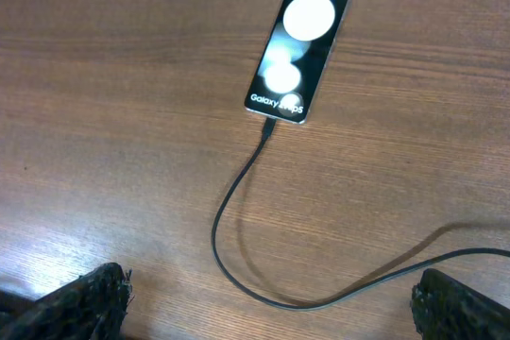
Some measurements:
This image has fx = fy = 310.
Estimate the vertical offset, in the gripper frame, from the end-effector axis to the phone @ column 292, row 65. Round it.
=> Move 0.04 m up.
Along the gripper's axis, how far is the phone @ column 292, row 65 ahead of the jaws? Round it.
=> Around 0.28 m to go.
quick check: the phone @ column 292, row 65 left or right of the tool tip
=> The answer is right.
